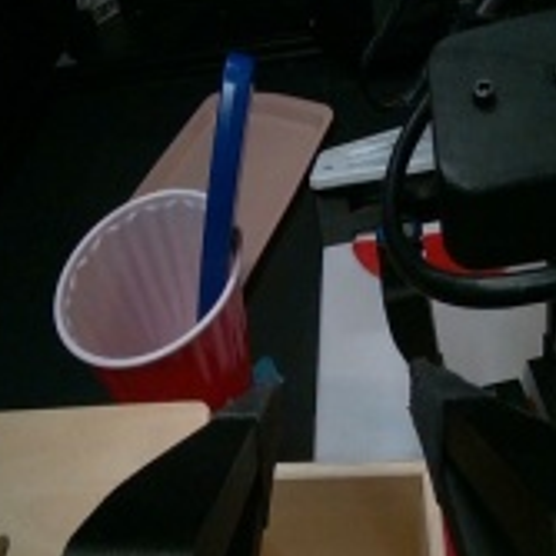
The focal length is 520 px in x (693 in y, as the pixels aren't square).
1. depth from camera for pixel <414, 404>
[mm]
Pixel <414, 404> sits about 136 millimeters away.
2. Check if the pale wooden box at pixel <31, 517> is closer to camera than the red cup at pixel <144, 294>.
yes
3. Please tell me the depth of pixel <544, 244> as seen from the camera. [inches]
Roughly 5.9 inches.
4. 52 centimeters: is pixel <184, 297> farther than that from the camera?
no
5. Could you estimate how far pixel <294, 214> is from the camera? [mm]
418 millimeters, roughly.
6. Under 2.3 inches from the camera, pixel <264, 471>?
no
